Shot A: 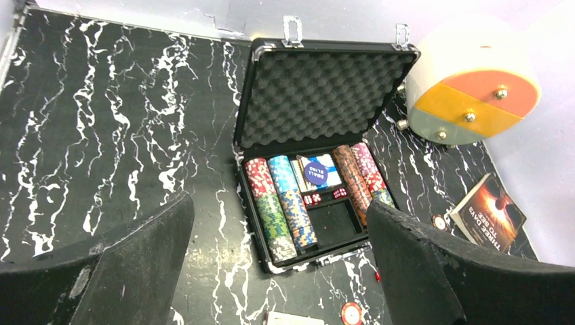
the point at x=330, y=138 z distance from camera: 0.599 meters
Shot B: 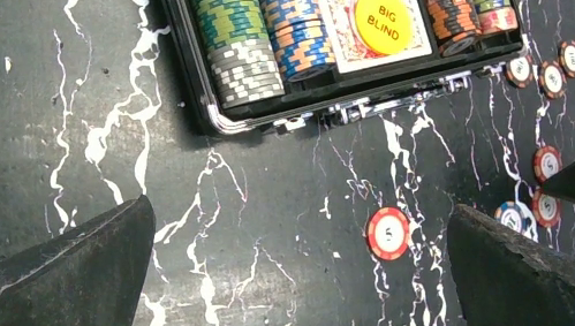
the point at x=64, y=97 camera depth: 0.287 meters
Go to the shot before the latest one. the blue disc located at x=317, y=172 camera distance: 0.551 meters
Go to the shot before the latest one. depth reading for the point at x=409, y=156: 0.713 meters
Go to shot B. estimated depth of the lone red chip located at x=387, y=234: 0.381 meters
